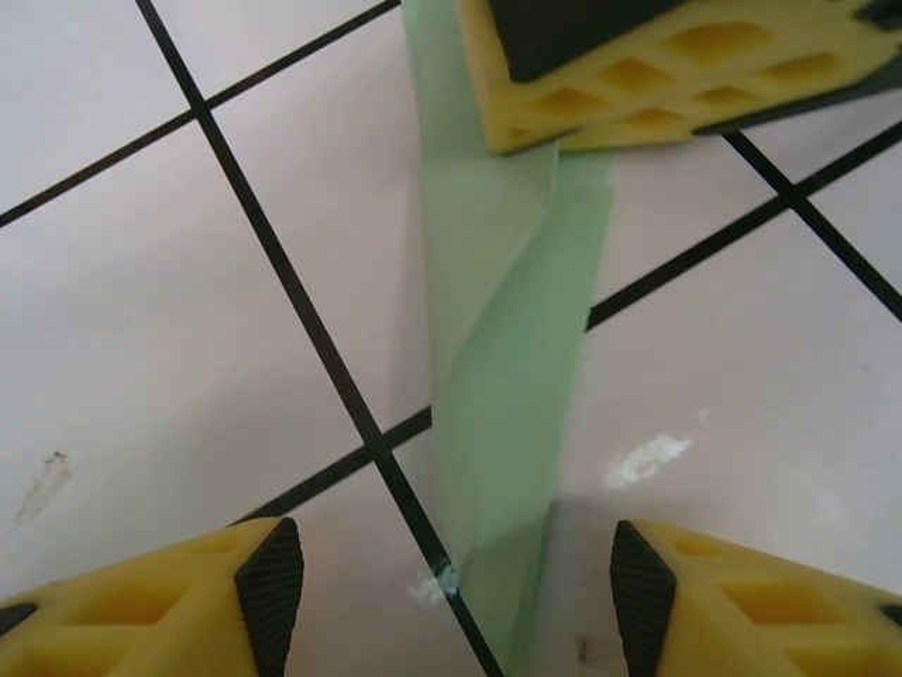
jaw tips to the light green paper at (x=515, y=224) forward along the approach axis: 0.051 meters
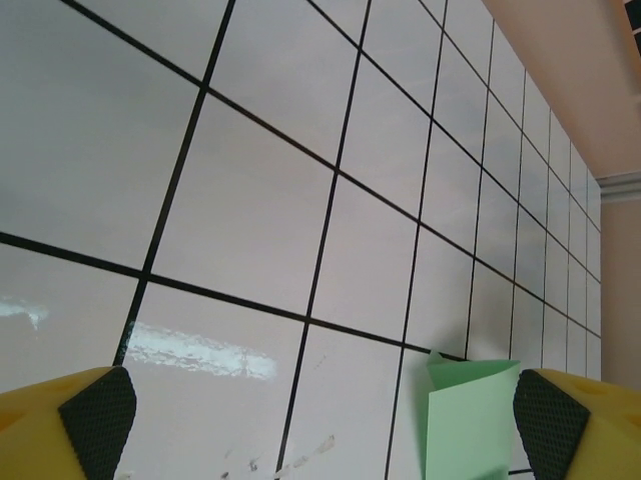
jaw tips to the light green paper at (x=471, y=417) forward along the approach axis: 0.145 meters
